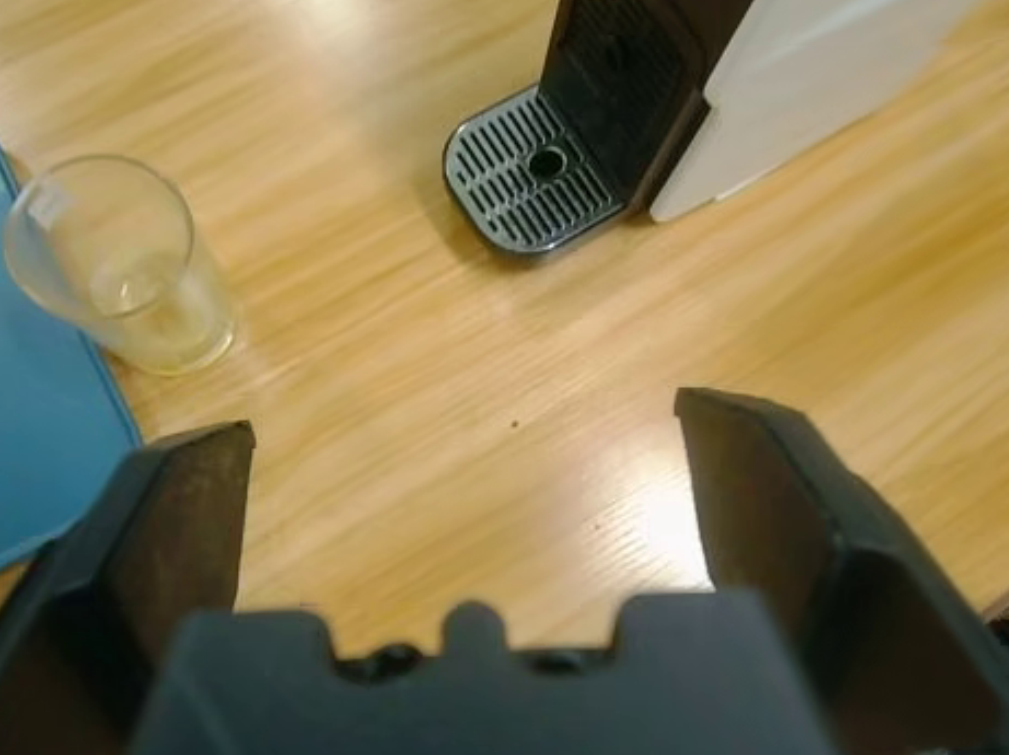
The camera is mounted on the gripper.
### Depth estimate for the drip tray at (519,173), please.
0.34 m.

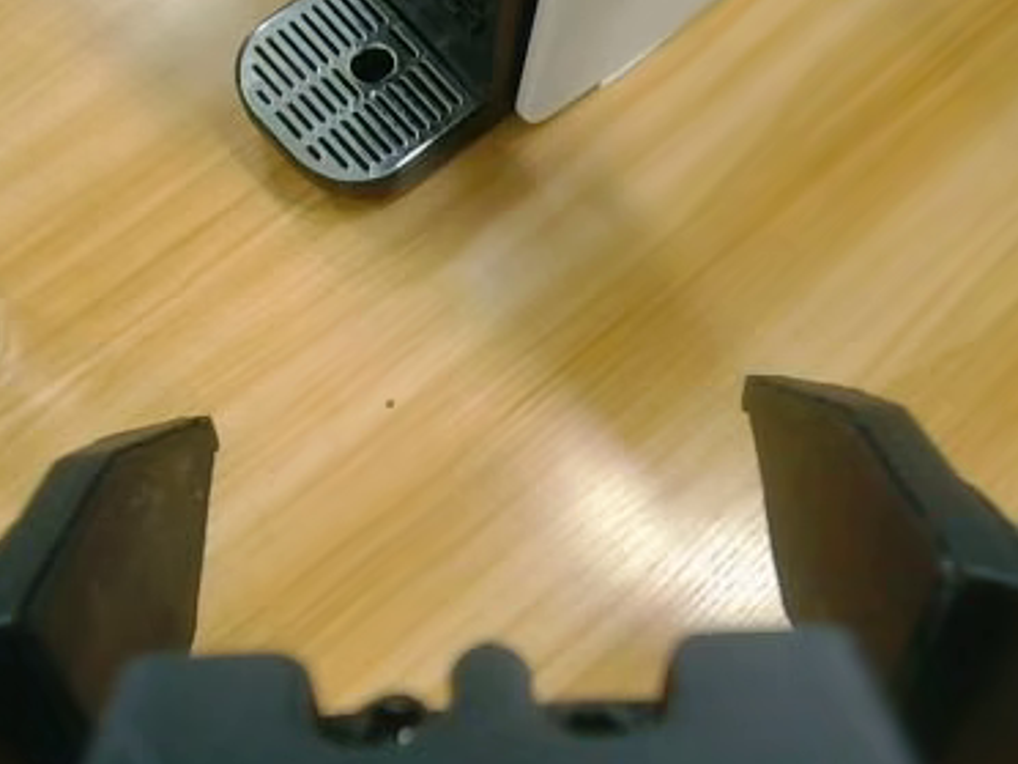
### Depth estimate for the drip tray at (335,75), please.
0.33 m.

